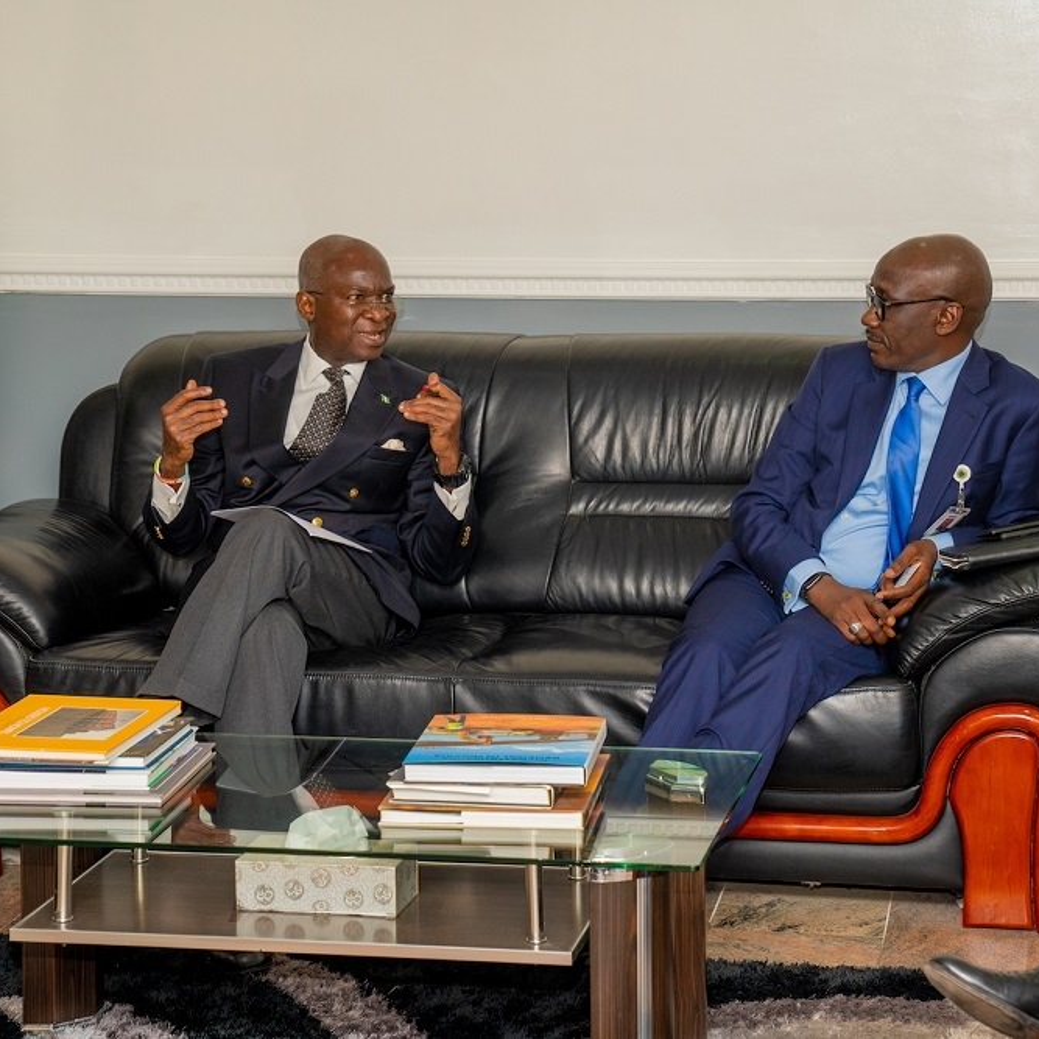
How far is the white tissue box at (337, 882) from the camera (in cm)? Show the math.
Endpoints: (234, 882), (419, 890)
Actual size ≈ 25.7 cm
Size in the image = √((419 - 234)² + (890 - 882)²) = 185 px
Focal length ≈ 1620 px
Depth = focal length × actual size / size in the image = 1620 × 25.7 / 185 = 225.0 cm
